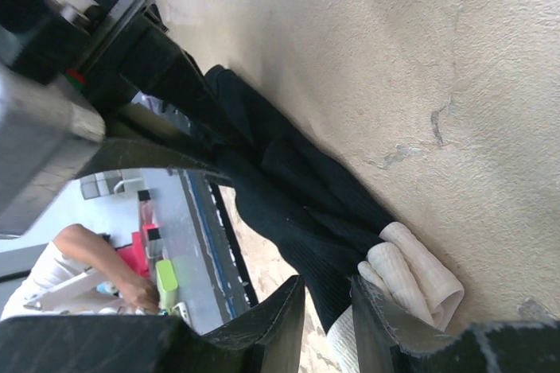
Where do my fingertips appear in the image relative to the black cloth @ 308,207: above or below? In the image, the fingertips are below the black cloth @ 308,207.
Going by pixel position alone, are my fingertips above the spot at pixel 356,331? Yes.
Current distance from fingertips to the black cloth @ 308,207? I estimate 42 millimetres.
